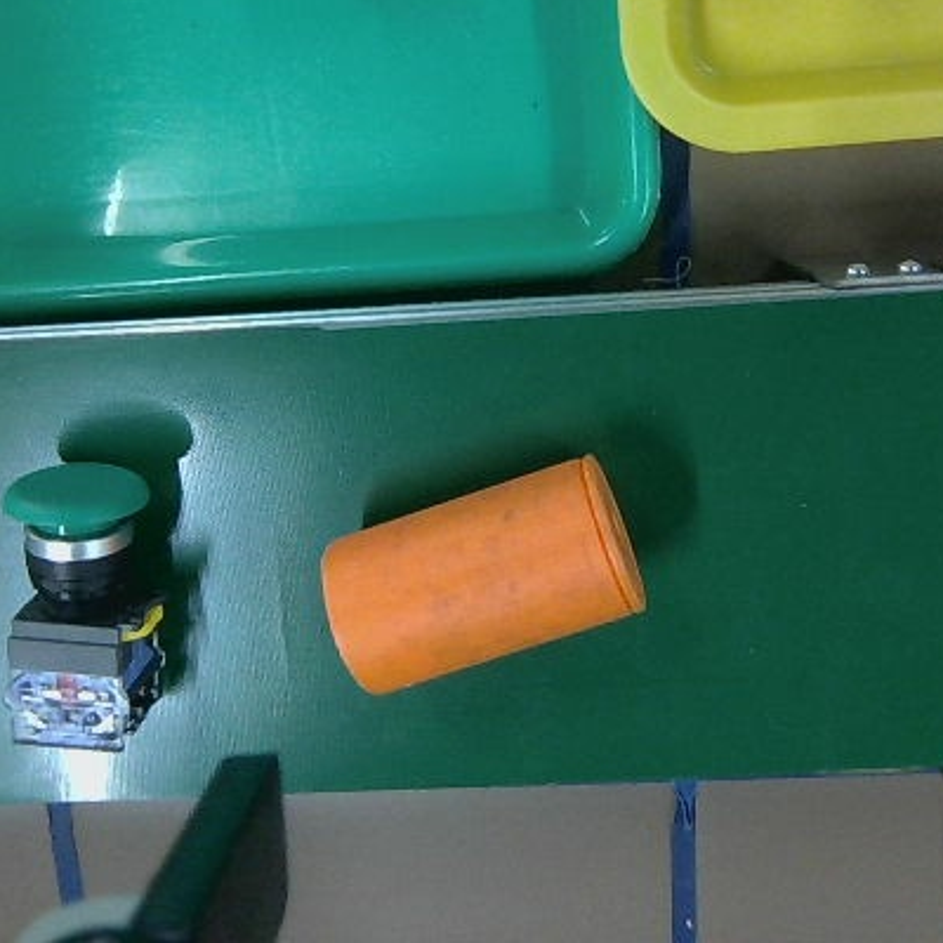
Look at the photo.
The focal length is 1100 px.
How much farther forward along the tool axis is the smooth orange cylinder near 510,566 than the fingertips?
131 mm.

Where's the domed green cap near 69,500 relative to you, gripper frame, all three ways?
Left: 143 mm, up: 5 mm, forward: 154 mm.

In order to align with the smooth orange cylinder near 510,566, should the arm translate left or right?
Left.

